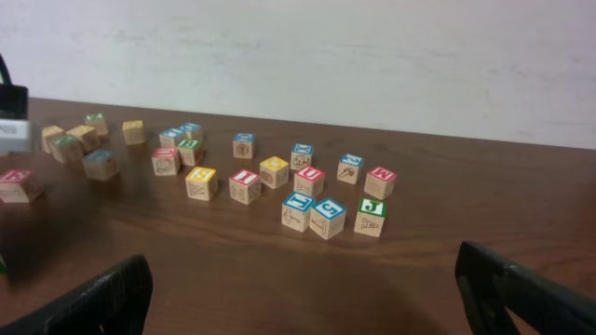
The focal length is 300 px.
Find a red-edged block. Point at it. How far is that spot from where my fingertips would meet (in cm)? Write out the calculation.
Where the fingertips would meet: pixel (294, 277), depth ≈ 9.5 cm
Red-edged block: pixel (379, 182), depth ≈ 40.3 cm
Forward = object depth − fingertip depth = 40.3 − 9.5 = 30.8 cm
Right of the fingertips ≈ 11.3 cm
Down from the fingertips ≈ -1.3 cm
Distance = √(forward² + right² + down²) = √(30.8² + 11.3² + (-1.3)²) = 32.8 cm
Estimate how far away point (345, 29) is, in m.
0.53
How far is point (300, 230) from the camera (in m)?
0.35
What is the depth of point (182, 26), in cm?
56.0
